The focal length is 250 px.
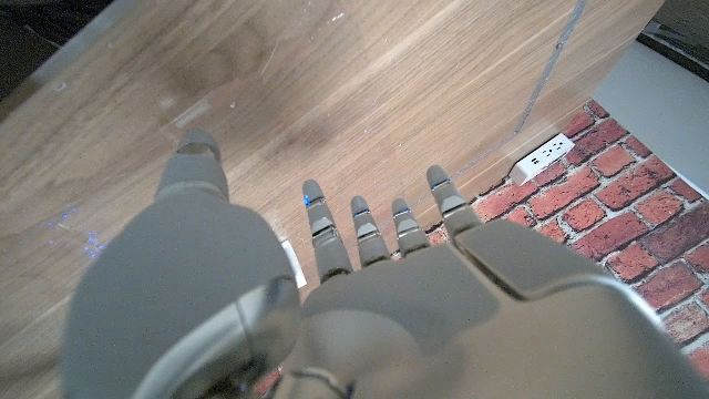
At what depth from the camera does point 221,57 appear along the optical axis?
0.488 ft

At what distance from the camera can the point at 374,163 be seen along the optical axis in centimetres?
32.4

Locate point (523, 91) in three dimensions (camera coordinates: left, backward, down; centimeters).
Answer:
(-26.5, -37.6, -16.0)

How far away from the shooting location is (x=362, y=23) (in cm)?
17.5

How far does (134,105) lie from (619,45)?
2.252 feet

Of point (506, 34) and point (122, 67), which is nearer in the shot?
point (122, 67)

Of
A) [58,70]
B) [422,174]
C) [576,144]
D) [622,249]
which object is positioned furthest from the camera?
[576,144]

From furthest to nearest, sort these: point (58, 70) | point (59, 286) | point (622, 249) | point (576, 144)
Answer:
1. point (576, 144)
2. point (622, 249)
3. point (59, 286)
4. point (58, 70)

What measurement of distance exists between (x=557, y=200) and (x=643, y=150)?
243 millimetres

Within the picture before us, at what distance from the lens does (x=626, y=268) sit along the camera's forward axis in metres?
0.603

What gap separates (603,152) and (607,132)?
0.199 ft

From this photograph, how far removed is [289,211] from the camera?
30.9cm

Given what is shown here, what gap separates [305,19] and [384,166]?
21.1cm

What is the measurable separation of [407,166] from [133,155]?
31.6 centimetres

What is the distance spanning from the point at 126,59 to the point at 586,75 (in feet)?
2.161

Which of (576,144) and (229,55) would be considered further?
(576,144)

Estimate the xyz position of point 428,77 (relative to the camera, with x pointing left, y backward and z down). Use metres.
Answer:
(-0.080, -0.250, -0.120)

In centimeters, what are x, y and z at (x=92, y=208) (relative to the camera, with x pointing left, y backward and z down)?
(18.8, -18.0, 0.2)

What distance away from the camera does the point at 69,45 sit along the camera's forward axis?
0.384 ft

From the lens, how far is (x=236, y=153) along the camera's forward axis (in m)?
0.206

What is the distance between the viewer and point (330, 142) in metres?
0.252

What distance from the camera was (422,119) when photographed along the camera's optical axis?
300mm

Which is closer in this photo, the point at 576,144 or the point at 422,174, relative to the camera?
the point at 422,174
